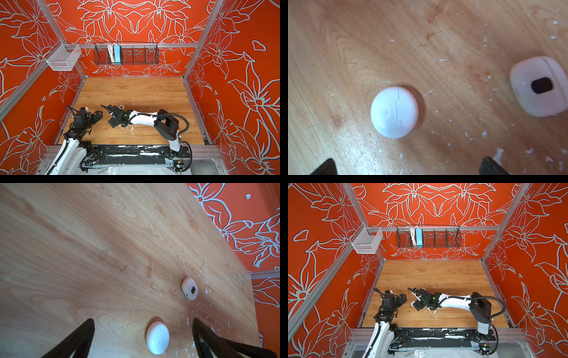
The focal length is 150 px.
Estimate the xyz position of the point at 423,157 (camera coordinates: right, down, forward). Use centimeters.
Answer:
(-0.6, 6.9, 16.5)

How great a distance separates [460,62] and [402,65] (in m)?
0.068

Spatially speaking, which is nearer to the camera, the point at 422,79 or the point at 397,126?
the point at 397,126

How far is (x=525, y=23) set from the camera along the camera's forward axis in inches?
7.54

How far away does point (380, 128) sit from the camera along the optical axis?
15.0cm

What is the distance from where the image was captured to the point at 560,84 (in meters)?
0.157

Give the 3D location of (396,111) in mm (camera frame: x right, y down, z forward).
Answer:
(-32, 22, 151)

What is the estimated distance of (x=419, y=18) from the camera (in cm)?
18.8

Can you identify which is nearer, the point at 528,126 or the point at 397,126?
the point at 397,126

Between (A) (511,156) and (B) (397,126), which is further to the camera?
(A) (511,156)

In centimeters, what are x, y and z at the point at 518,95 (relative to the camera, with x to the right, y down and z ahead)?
(8.9, 0.7, 16.5)

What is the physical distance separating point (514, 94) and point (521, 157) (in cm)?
5.9

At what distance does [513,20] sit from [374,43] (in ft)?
0.556

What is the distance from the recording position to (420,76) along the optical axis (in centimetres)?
17.8

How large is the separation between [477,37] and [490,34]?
0.054 feet

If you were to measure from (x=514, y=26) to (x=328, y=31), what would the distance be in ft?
0.760

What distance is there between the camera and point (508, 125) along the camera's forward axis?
0.570ft

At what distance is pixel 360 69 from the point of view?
17.6cm

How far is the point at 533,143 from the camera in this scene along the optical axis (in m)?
0.172

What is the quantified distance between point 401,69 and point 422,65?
25 millimetres

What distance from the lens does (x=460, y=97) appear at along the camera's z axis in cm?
17.6
